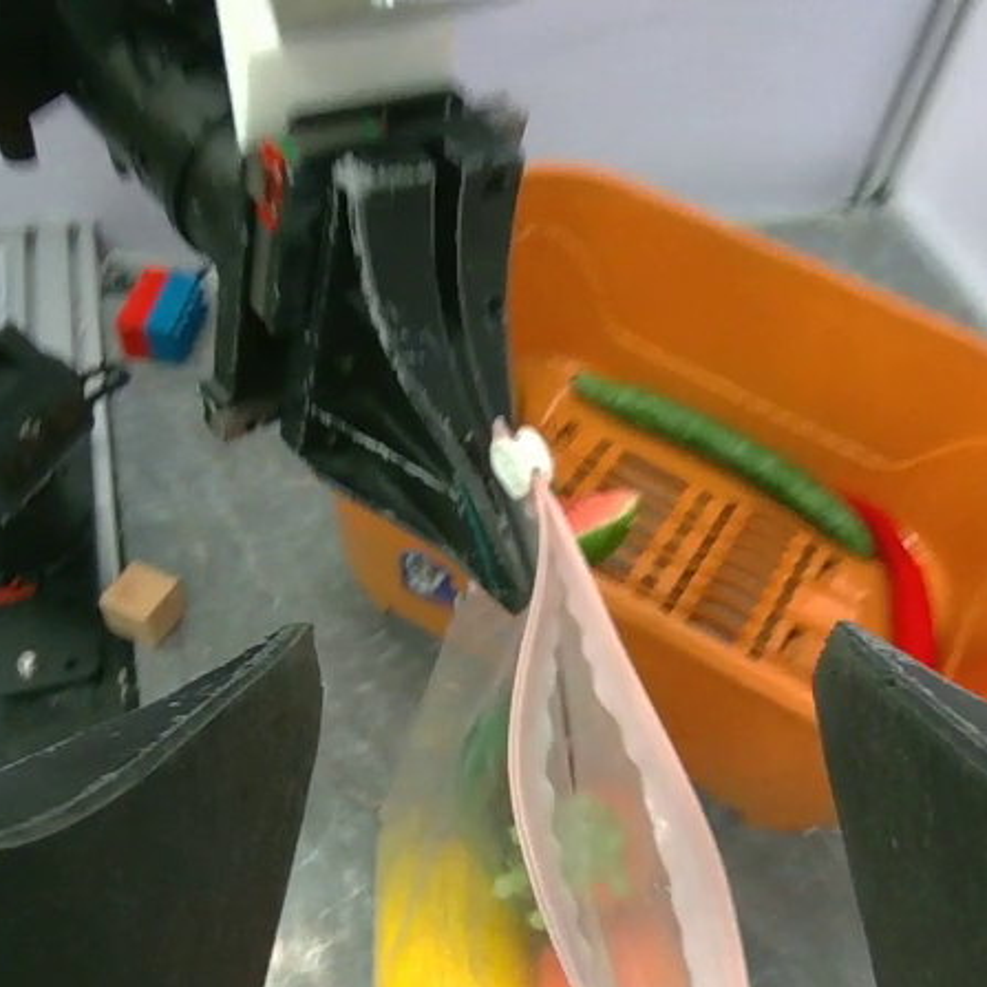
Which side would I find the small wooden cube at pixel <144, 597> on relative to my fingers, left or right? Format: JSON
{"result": "left"}
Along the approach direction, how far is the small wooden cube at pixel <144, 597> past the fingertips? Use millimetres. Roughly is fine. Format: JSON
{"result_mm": 219}
